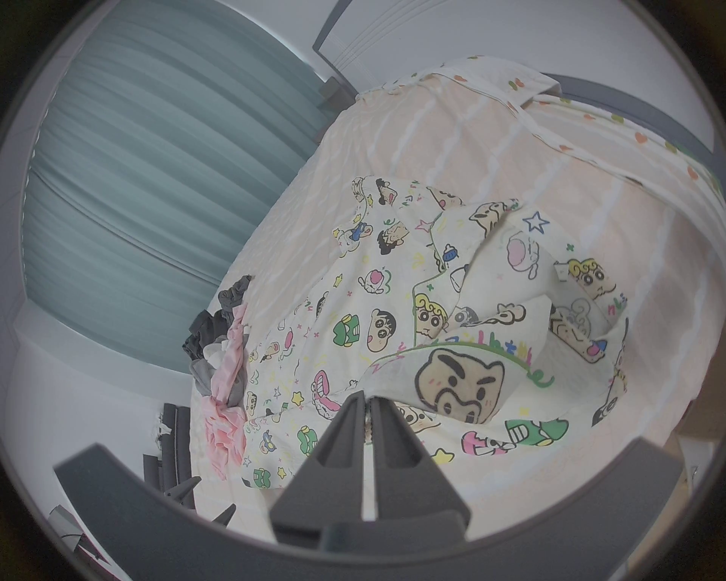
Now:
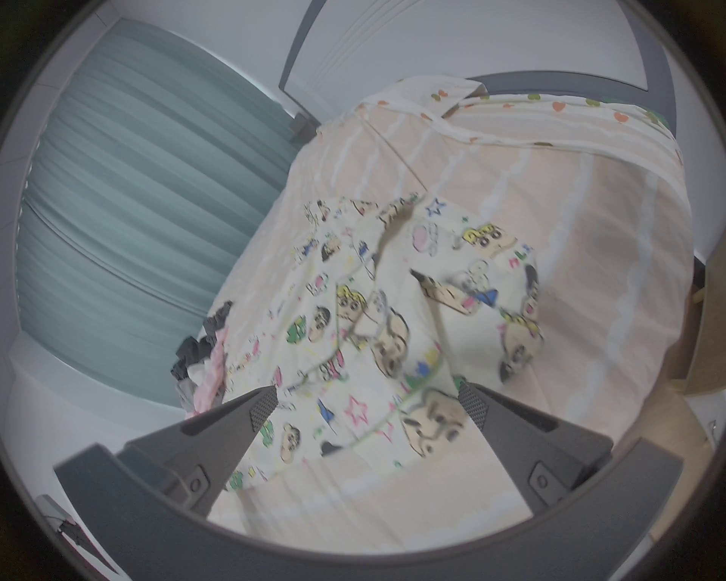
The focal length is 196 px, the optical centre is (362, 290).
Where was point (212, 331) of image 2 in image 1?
[228, 306]
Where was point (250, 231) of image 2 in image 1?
[270, 199]
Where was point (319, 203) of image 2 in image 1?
[379, 182]
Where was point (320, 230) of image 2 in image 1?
[374, 213]
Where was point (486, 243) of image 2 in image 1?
[589, 281]
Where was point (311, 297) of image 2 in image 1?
[365, 294]
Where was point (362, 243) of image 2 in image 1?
[449, 246]
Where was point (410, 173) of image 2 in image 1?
[502, 171]
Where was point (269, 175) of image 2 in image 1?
[294, 141]
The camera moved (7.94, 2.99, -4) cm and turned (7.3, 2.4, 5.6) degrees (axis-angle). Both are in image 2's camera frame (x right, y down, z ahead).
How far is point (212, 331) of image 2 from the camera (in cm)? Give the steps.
Match in image 1: (228, 306)
Lens distortion: too large to triangulate
Estimated depth ≈ 65.3 cm
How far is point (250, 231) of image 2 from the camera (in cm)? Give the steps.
Match in image 1: (270, 199)
Lens distortion: too large to triangulate
Estimated depth ≈ 135.2 cm
